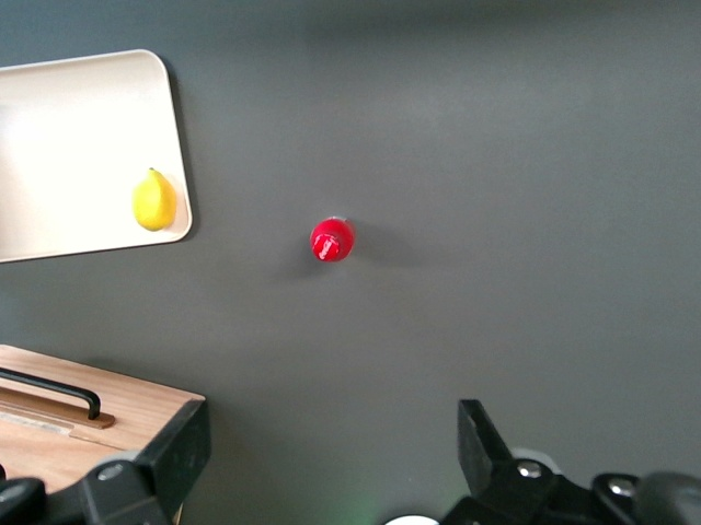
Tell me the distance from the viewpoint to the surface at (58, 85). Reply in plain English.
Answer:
From the viewpoint of this photo, the surface at (58, 85) is 58.5 centimeters away.
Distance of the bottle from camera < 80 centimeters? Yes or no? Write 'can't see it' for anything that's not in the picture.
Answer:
yes
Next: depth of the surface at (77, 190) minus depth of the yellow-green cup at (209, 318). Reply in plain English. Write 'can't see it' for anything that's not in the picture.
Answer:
can't see it
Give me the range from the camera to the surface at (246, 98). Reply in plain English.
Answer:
The distance from the camera to the surface at (246, 98) is 58.4 centimeters.
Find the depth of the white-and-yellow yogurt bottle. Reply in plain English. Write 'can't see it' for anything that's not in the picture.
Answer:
can't see it
